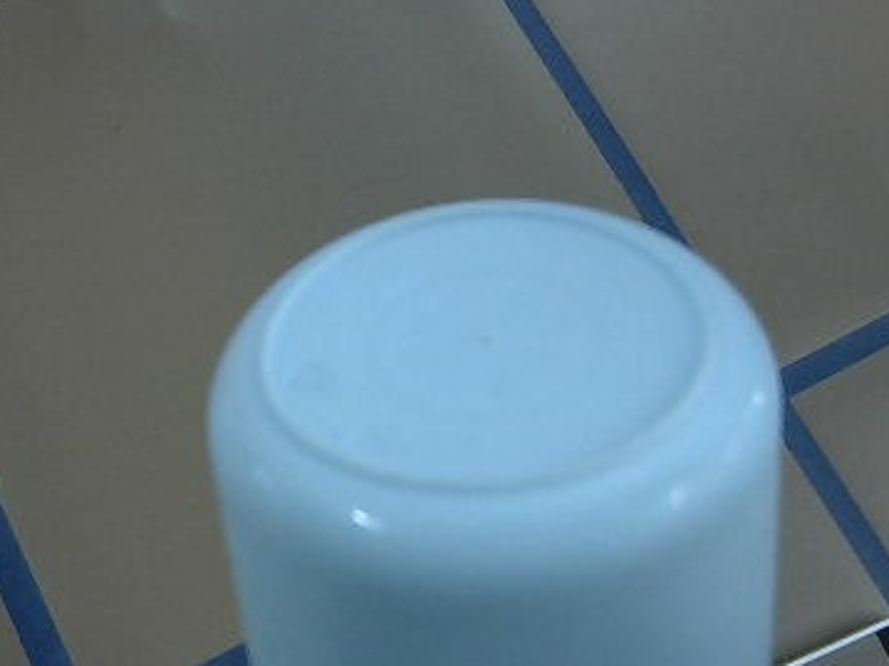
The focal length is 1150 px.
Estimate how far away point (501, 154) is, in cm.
40.0
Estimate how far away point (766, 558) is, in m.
0.115
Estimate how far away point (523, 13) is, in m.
0.423
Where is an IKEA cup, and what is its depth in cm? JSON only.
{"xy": [498, 498], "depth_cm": 9.6}
